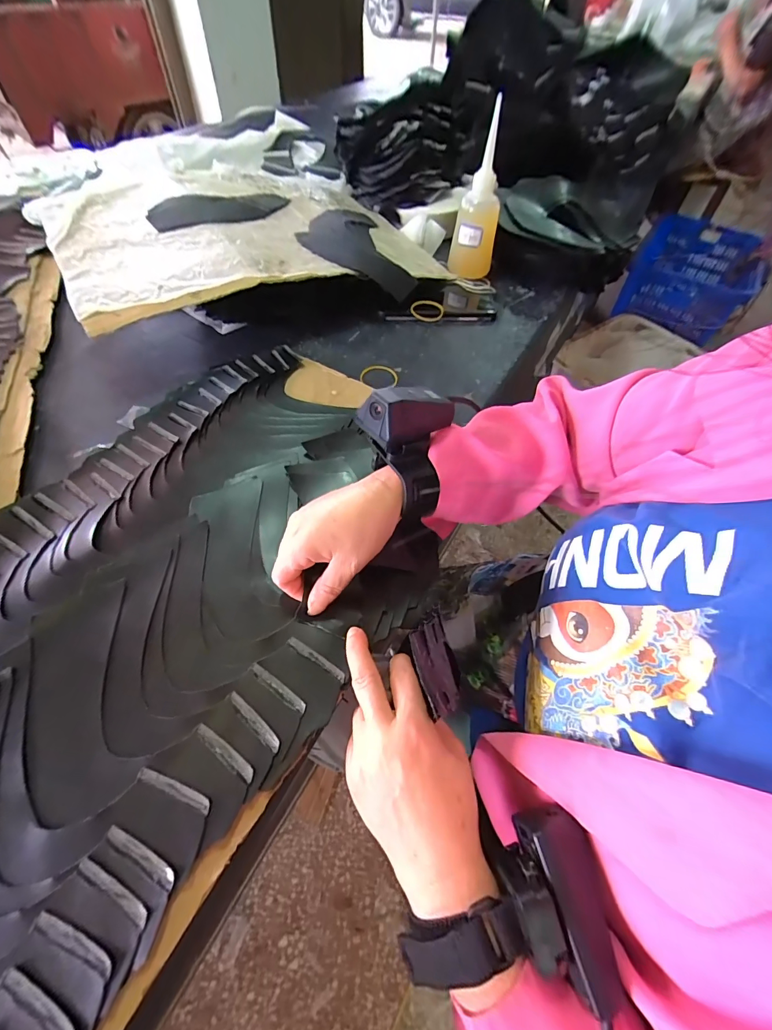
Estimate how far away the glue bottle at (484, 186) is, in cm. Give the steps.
Opposite edges: (498, 93), (466, 280)
Physical size ≈ 26.7 cm
Size in the image = √((498 - 466)² + (280 - 93)²) = 190 px
Focal length ≈ 390 px
Distance = focal length · physical size / size in the image = 390 · 26.7 / 190 = 54.8 cm
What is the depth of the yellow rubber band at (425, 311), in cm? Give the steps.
Opposite edges: (409, 308), (444, 313)
Physical size ≈ 4.7 cm
Size in the image = √((444 - 409)² + (313 - 308)²) = 35 px
Distance = focal length · physical size / size in the image = 390 · 4.7 / 35 = 52.4 cm
